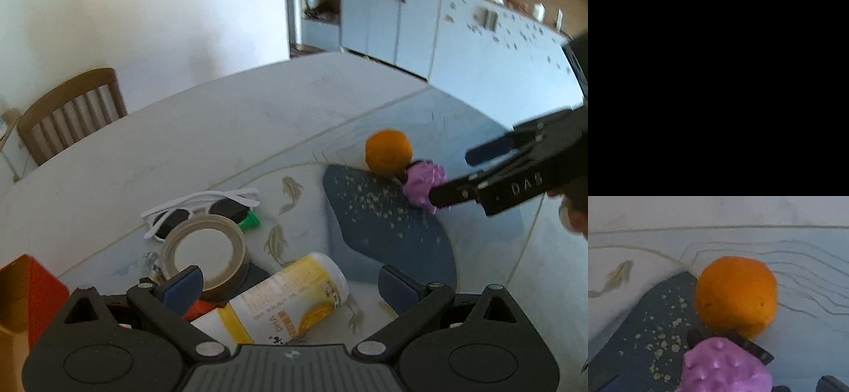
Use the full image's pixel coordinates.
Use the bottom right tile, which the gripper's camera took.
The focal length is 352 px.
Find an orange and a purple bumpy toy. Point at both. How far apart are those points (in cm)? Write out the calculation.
Orange: pixel (736, 295), depth ≈ 20.1 cm
Purple bumpy toy: pixel (725, 382), depth ≈ 16.9 cm
Difference in the image plane ≈ 4.3 cm
Depth difference = 20.1 − 16.9 = 3.2 cm
Straight-line distance = √(difference in the image plane² + depth difference²) = √(4.3² + 3.2²) = 5.4 cm
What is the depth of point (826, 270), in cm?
27.0
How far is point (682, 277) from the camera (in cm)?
27.7
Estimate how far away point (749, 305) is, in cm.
20.1
